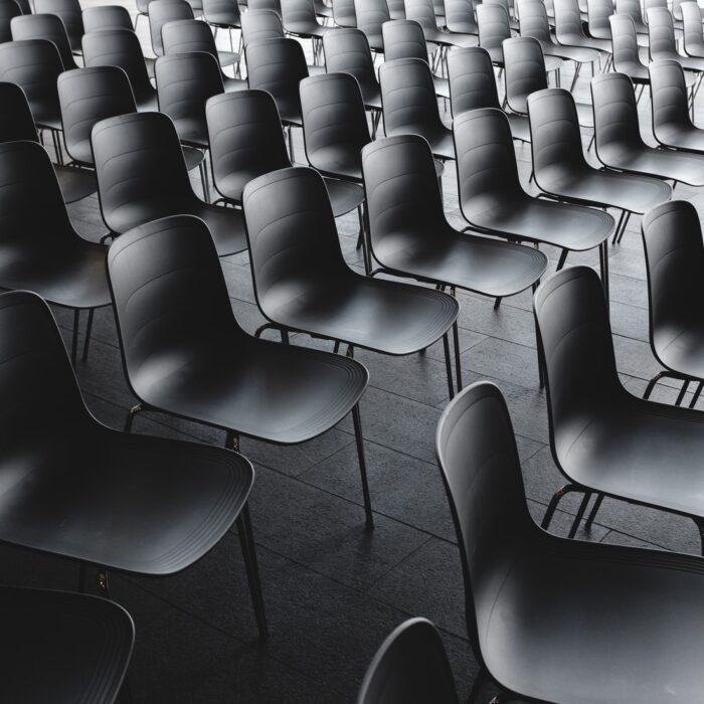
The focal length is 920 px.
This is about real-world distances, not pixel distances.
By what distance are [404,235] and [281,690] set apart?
2083 mm

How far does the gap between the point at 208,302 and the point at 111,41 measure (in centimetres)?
379

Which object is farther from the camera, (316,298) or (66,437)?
(316,298)

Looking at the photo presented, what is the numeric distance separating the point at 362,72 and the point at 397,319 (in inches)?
140

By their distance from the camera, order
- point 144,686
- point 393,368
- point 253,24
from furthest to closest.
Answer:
point 253,24, point 393,368, point 144,686

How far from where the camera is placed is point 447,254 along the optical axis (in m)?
3.78

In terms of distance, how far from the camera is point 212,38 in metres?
6.47

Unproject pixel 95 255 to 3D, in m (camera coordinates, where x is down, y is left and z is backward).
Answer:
(-0.38, 1.01, -3.64)

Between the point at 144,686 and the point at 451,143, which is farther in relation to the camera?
the point at 451,143

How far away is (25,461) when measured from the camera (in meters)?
2.41

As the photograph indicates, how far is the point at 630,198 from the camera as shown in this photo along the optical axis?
449 cm

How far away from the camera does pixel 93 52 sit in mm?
6012

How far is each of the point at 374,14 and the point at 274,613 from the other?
6.41 meters

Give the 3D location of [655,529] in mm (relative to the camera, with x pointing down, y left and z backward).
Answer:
(570, -973, -2963)

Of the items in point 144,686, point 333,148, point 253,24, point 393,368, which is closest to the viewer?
point 144,686

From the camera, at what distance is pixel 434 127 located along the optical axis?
5.38 m

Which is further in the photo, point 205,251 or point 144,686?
point 205,251

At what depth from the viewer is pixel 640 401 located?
8.99 ft

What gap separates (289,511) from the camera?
306 cm

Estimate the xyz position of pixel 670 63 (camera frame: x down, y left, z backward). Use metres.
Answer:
(-1.76, -1.94, -5.64)

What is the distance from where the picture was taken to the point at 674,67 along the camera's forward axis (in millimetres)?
5660

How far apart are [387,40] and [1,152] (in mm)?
3645

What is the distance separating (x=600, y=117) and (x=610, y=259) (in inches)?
31.3
